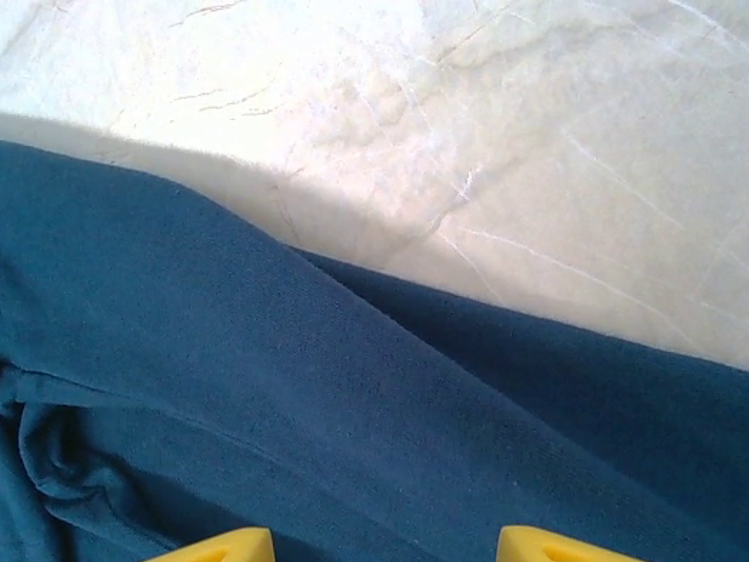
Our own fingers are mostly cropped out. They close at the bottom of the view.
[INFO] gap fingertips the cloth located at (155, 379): 118 mm
